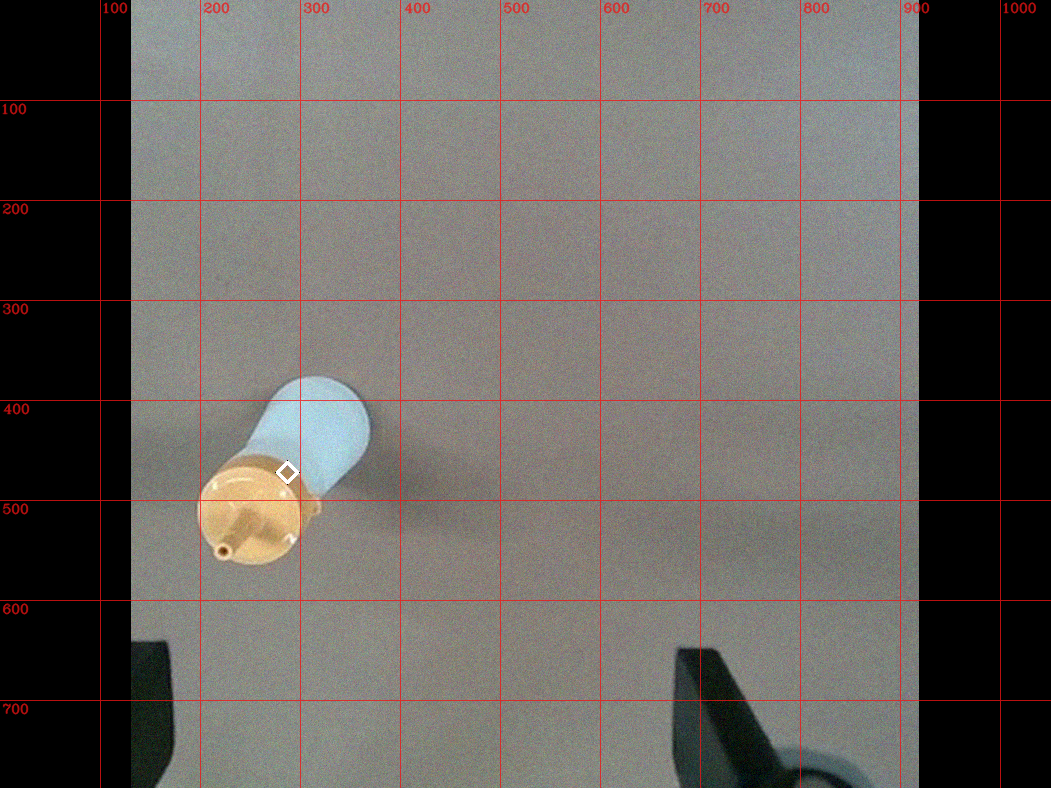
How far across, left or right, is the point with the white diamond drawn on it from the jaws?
3.4 inches to the left

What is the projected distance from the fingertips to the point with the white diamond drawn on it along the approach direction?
10.6 inches

